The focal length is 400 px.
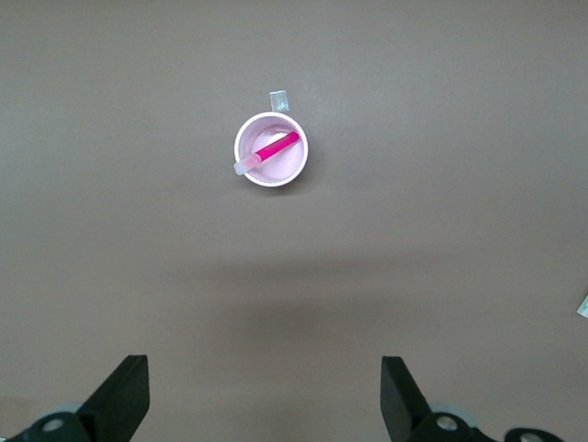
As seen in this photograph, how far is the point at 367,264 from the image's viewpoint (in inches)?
23.24

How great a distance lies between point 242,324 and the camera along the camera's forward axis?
61.4 cm

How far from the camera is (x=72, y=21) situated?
0.550 metres

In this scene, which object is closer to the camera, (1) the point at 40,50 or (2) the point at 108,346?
(1) the point at 40,50

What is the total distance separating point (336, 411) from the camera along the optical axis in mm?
631

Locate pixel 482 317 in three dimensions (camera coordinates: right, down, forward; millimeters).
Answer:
(284, 146, 596)

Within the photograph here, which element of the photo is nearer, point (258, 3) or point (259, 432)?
point (258, 3)

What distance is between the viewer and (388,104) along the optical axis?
0.551 metres

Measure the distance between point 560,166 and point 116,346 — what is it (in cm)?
72.1

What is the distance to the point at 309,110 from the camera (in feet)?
1.829

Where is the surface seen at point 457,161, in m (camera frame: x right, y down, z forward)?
(0.232, -0.084, 0.560)

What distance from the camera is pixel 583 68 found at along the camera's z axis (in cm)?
53.3

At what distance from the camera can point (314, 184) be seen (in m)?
0.575

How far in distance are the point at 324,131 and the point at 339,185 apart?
3.16 inches

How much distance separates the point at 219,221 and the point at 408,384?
1.599 ft

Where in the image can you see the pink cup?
(290, 174)

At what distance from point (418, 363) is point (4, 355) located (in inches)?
26.23
